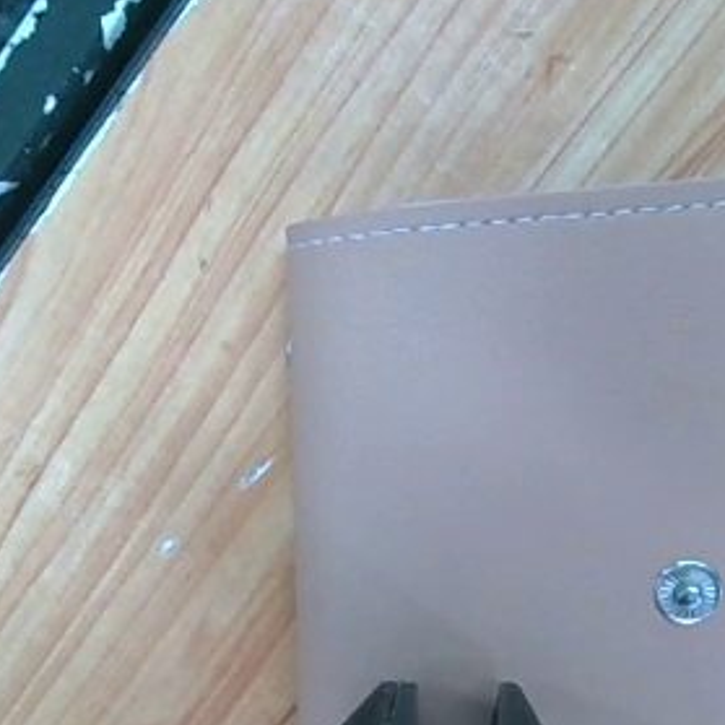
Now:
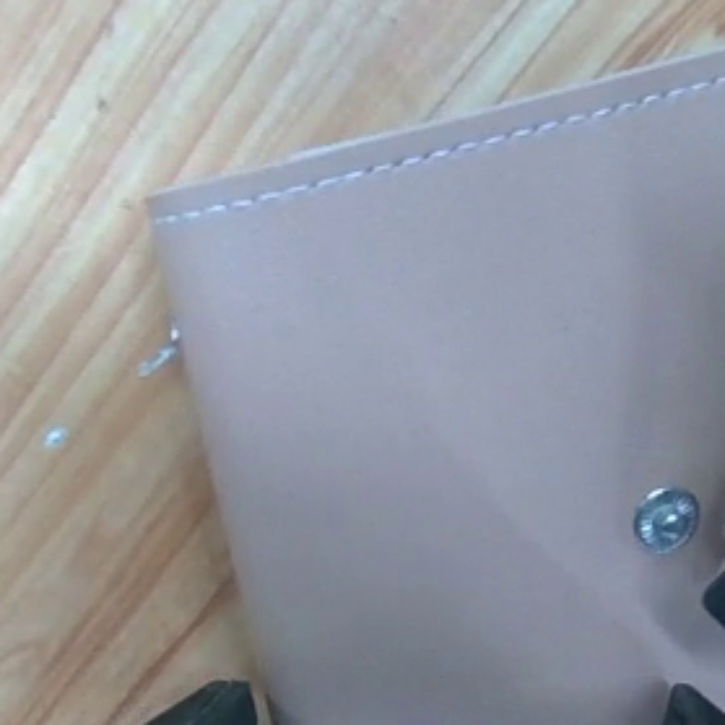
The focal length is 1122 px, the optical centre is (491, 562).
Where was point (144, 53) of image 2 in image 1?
[237, 219]
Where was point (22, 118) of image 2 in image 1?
[139, 280]
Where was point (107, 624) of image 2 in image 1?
[216, 711]
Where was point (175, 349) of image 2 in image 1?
[272, 457]
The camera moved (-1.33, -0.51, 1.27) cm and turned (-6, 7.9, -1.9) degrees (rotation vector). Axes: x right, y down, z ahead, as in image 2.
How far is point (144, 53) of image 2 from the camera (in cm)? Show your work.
Same point in image 1: (237, 219)
Lens distortion: small
Without the rotation = (237, 219) rotated by (6, -7.9, 1.9) degrees = (69, 56)
Parallax in x = 69 − 144 = -75 px
Pixels from centre = 69 − 491 = -422 px
Depth = (focal length × move right − pixels from centre × move ahead) / parallax = (1122 × (-1.33) − (-422) × 1.27) / (-75) = (-1492.26 − (-535.94)) / (-75) = -956.32 / (-75) = 12.8 cm
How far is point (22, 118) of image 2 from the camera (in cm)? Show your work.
Same point in image 1: (139, 280)
Lens distortion: small
Without the rotation = (139, 280) rotated by (6, -7.9, 1.9) degrees = (-43, 116)
Parallax in x = -43 − 22 = -65 px
Pixels from centre = -43 − 491 = -534 px
Depth = (focal length × move right − pixels from centre × move ahead) / parallax = (1122 × (-1.33) − (-534) × 1.27) / (-65) = (-1492.26 − (-678.18)) / (-65) = -814.08 / (-65) = 12.5 cm
